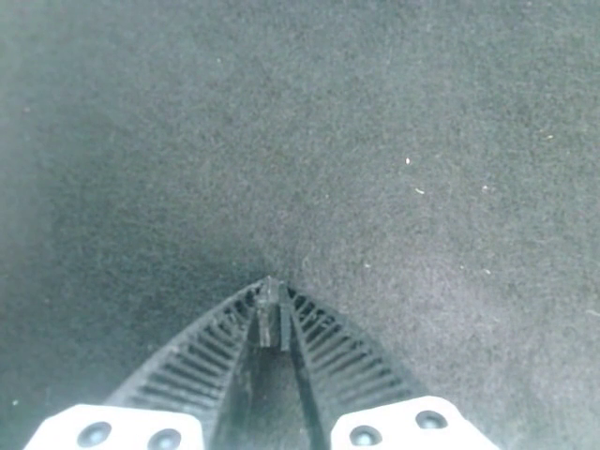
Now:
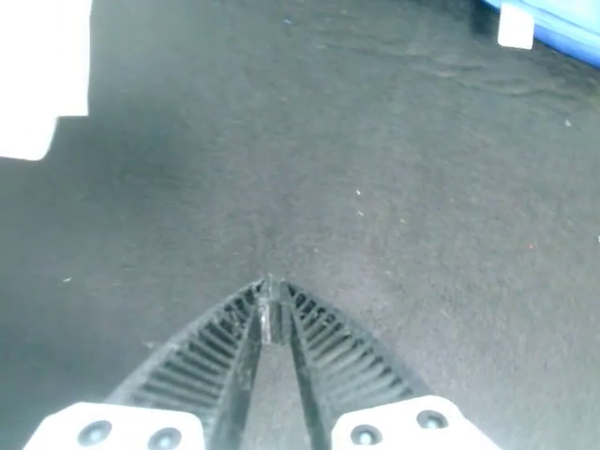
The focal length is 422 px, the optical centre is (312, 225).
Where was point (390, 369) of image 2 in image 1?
on the gripper
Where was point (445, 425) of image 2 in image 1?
on the gripper
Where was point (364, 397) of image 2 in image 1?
moved
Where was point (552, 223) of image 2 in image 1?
out of view
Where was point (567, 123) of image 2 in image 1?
out of view
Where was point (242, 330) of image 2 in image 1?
on the gripper
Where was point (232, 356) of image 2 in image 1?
on the gripper
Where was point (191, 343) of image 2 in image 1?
on the gripper
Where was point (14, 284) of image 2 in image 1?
out of view
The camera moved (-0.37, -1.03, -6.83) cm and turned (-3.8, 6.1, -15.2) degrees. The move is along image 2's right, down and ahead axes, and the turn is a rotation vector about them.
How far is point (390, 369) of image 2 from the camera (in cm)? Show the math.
Match in image 1: it moves with the camera, so can't triangulate
Estimated depth ≈ 9.1 cm
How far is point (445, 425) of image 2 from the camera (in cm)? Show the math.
Match in image 1: it moves with the camera, so can't triangulate
Estimated depth ≈ 7.7 cm
